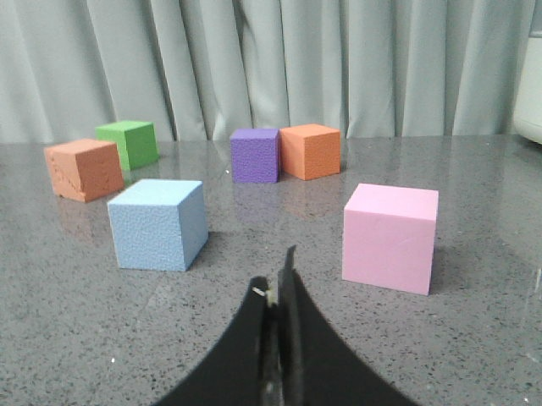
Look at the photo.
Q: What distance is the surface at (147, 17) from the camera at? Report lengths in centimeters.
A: 73.8 cm
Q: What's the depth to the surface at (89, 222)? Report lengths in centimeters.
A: 44.9 cm
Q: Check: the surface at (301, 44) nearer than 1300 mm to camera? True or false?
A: true
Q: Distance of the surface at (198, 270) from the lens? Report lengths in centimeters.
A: 34.6 cm
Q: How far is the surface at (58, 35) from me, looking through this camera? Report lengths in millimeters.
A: 746 mm
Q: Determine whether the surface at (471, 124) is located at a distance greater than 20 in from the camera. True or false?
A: true
